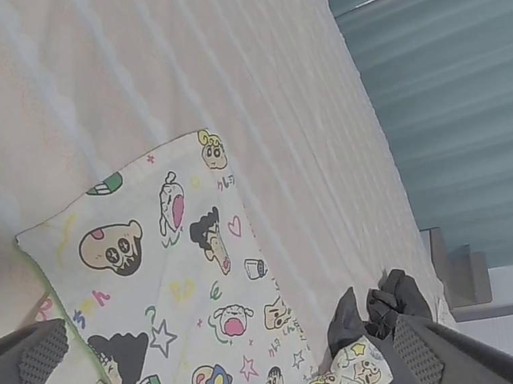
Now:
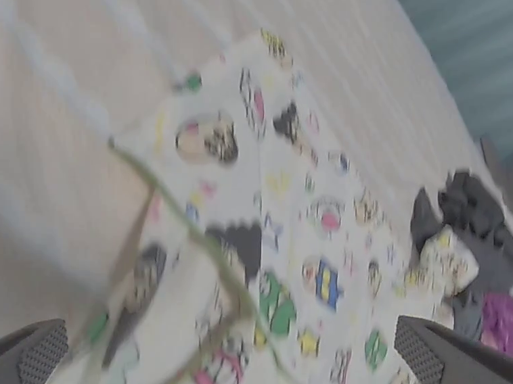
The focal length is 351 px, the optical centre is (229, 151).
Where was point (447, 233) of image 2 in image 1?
[362, 341]
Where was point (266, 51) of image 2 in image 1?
[200, 151]
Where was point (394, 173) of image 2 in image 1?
[320, 274]
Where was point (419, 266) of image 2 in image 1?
[327, 372]
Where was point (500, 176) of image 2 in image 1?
[444, 270]
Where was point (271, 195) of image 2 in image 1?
[170, 303]
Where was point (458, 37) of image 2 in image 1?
[421, 132]
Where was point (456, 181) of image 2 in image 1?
[390, 280]
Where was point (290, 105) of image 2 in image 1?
[212, 210]
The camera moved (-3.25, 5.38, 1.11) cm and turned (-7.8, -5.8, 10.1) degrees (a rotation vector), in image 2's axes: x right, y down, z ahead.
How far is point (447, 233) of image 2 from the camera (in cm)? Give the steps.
Match in image 1: (362, 341)
Lens distortion: too large to triangulate
Depth ~ 46.1 cm
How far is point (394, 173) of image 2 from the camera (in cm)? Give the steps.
Match in image 1: (320, 274)
Lens distortion: too large to triangulate
Depth ~ 49.8 cm
